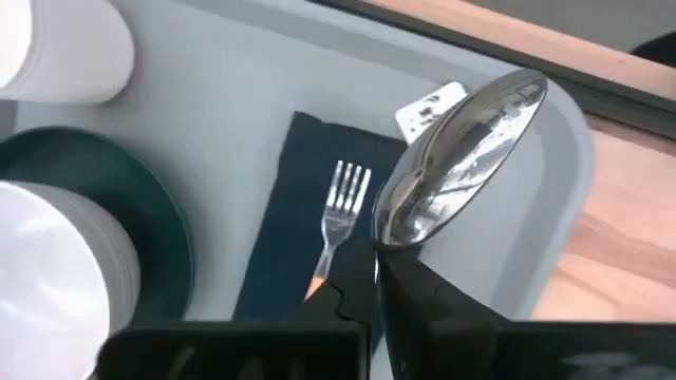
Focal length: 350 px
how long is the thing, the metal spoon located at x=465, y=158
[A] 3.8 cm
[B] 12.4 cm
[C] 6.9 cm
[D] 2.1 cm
[C]
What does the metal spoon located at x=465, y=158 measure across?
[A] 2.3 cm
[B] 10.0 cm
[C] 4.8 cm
[A]
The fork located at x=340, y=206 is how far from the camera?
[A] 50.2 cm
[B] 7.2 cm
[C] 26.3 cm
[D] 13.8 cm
[C]
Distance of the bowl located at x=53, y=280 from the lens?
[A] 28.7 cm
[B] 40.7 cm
[A]
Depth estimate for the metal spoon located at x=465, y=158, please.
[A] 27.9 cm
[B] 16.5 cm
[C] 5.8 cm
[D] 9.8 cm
[D]
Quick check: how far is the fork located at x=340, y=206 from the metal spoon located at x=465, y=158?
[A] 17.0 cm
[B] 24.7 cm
[A]
